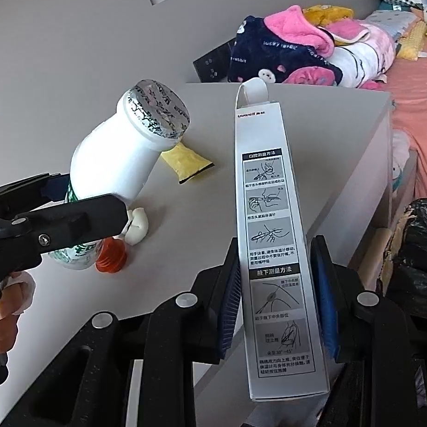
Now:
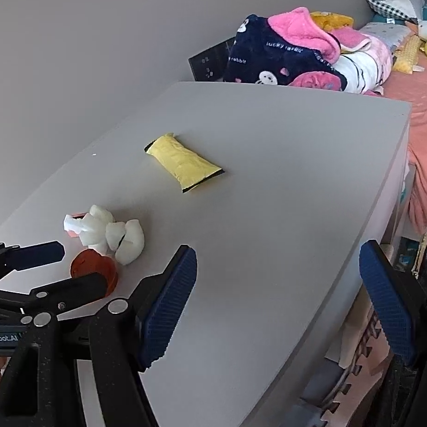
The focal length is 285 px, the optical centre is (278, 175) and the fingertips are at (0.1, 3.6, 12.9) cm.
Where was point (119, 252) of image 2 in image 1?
[128, 234]
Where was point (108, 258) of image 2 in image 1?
[119, 240]
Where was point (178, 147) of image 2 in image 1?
[178, 146]
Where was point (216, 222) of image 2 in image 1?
[205, 208]
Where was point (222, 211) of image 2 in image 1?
[211, 199]
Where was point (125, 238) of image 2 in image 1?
[133, 223]
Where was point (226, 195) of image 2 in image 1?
[216, 186]
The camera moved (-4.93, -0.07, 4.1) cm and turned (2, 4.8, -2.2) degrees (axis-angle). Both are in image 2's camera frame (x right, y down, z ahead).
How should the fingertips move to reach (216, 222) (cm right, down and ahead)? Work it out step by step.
In image 1: (205, 208)
Lens distortion: small
Corrected for the turn = (205, 208) rotated by (-2, -4.8, 2.2) degrees = (177, 216)
Shift in x = 177 - 216 = -39 px
Pixels from centre = 177 - 278 = -101 px
Depth = (focal length * move right - pixels from centre * move ahead) / shift = (285 * (-4.93) - (-101) * 4.1) / (-39) = (-1405.05 - (-414.1)) / (-39) = -990.95 / (-39) = 25.4 cm
Right of the camera ~ -5.8 cm
Down from the camera ~ 4.3 cm
Offset = (right, down, depth) - fingertips = (-5.8, 4.3, 25.4) - (0.1, 3.6, 12.9) = (-5.9, 0.7, 12.5) cm
Between the fingers? no
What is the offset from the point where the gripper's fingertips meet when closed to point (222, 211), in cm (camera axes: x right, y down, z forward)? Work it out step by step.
In image 1: (211, 199)
Lens distortion: small
Corrected for the turn = (211, 199) rotated by (-2, -4.8, 2.2) degrees = (184, 207)
Shift in x = 184 - 222 = -38 px
Pixels from centre = 184 - 278 = -94 px
Depth = (focal length * move right - pixels from centre * move ahead) / shift = (285 * (-4.93) - (-94) * 4.1) / (-38) = (-1405.05 - (-385.4)) / (-38) = -1019.65 / (-38) = 26.8 cm
Right of the camera ~ -5.4 cm
Down from the camera ~ 3.5 cm
Offset = (right, down, depth) - fingertips = (-5.4, 3.5, 26.8) - (0.1, 3.6, 12.9) = (-5.5, -0.1, 13.9) cm
Between the fingers? no
